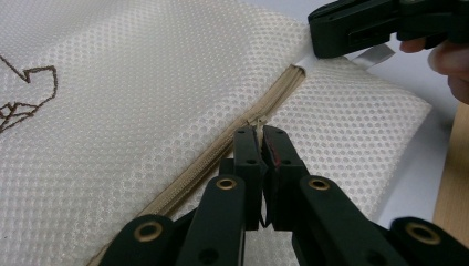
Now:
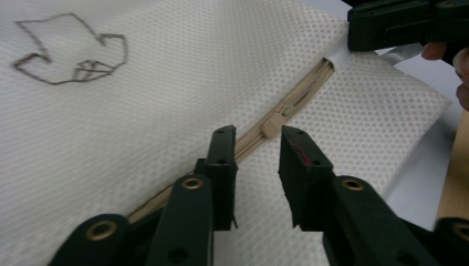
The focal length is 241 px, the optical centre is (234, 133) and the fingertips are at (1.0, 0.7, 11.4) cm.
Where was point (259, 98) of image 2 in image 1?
[227, 104]
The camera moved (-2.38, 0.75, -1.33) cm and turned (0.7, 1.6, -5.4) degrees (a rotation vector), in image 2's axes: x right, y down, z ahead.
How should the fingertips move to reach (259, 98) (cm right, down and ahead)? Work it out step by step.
In image 1: (227, 104)
Lens distortion: small
With the camera's turn undone = (227, 104) rotated by (-0.7, -1.6, 5.4) degrees = (223, 106)
Parallax in x = 223 - 259 = -36 px
Pixels from centre = 223 - 234 = -11 px
Depth = (focal length × move right - pixels from centre × move ahead) / parallax = (241 × (-2.38) - (-11) × (-1.33)) / (-36) = (-573.58 - 14.63) / (-36) = -588.21 / (-36) = 16.3 cm
Right of the camera = (x - centre x) × depth / focal length = (259 - 234) × 16.3 / 241 = 1.7 cm
Down from the camera = (y - centre y) × depth / focal length = (98 - 133) × 16.3 / 241 = -2.4 cm
Offset = (right, down, depth) - fingertips = (1.7, -2.4, 16.3) - (1.0, 0.7, 11.4) = (0.7, -3.1, 4.9) cm
Between the fingers? no
